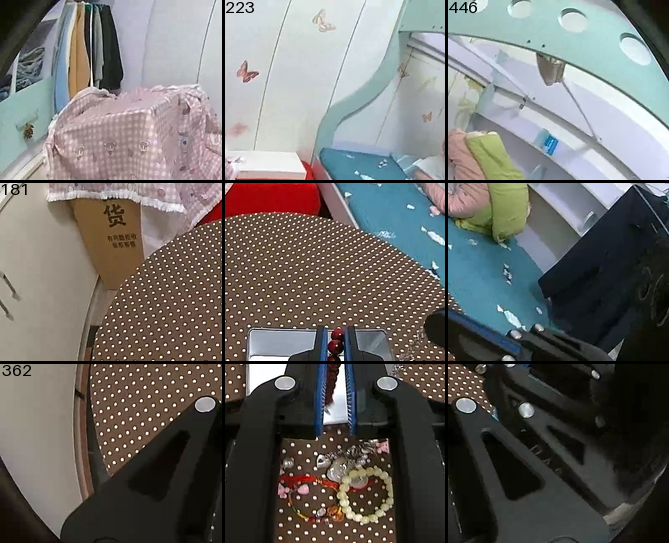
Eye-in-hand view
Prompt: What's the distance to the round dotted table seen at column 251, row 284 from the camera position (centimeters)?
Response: 35.0 centimeters

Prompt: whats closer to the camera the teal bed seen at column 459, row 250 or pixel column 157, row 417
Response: pixel column 157, row 417

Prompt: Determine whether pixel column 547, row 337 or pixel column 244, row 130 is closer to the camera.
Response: pixel column 547, row 337

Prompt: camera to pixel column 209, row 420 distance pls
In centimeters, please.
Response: 5.8 centimeters

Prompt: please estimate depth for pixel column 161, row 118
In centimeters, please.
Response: 60.6 centimeters

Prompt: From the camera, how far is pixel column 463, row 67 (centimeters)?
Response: 121.3 centimeters

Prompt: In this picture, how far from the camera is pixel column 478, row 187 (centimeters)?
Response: 113.7 centimeters

